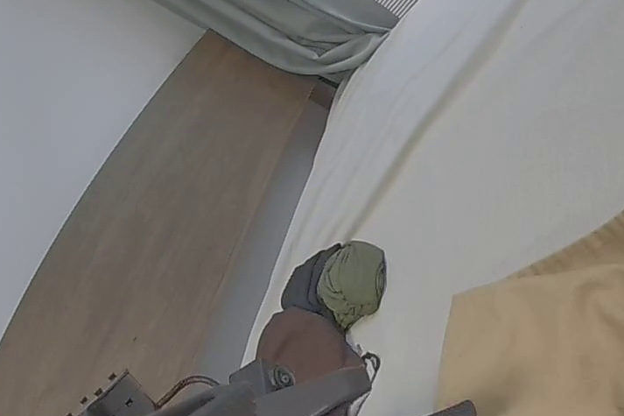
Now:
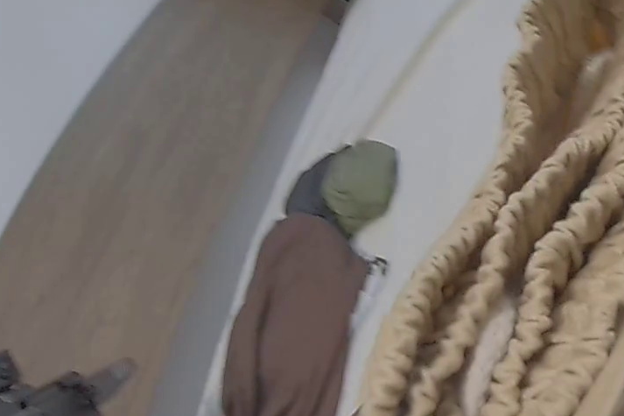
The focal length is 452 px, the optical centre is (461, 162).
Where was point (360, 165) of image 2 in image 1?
[352, 267]
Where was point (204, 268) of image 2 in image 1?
[205, 353]
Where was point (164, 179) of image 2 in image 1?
[165, 267]
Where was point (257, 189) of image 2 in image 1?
[254, 276]
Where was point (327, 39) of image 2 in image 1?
[315, 129]
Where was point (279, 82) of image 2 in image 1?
[271, 170]
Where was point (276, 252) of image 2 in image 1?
[276, 344]
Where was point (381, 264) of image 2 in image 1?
[373, 360]
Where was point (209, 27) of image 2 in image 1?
[203, 118]
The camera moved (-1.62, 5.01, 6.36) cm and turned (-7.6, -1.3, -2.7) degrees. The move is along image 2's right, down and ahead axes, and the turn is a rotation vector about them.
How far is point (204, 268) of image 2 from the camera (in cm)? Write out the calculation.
Same point in image 1: (205, 353)
Lens distortion: too large to triangulate
Estimated depth ≈ 86.5 cm
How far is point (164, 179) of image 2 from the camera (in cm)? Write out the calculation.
Same point in image 1: (165, 267)
Lens distortion: too large to triangulate
Estimated depth ≈ 87.3 cm
